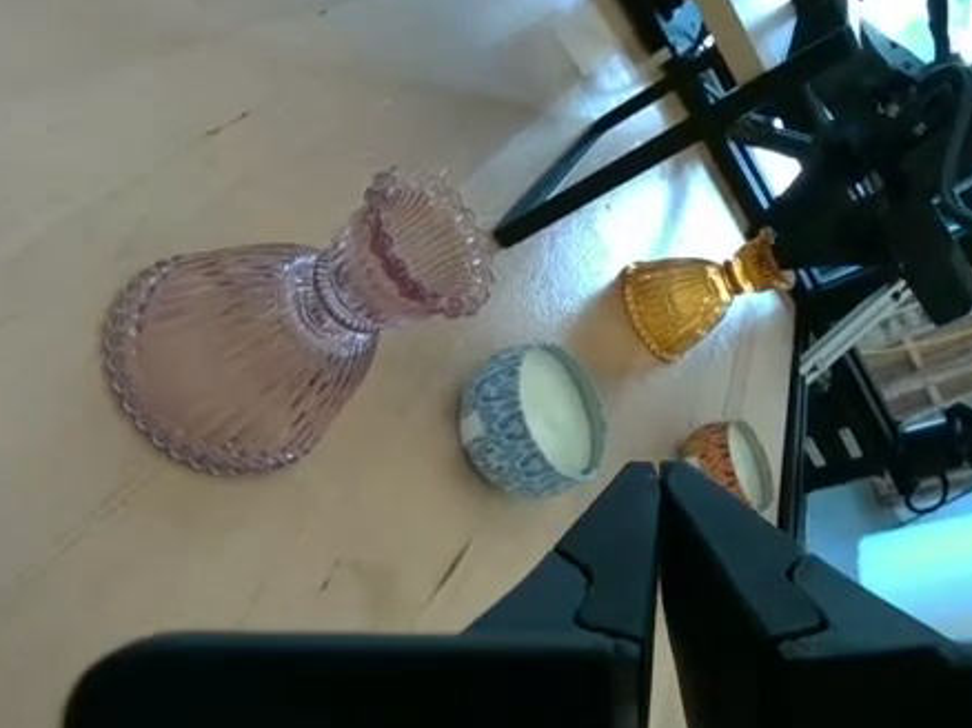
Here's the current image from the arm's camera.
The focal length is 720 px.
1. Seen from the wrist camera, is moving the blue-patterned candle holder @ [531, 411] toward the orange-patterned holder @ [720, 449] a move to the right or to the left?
right
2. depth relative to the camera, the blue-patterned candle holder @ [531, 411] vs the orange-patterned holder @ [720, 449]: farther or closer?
closer
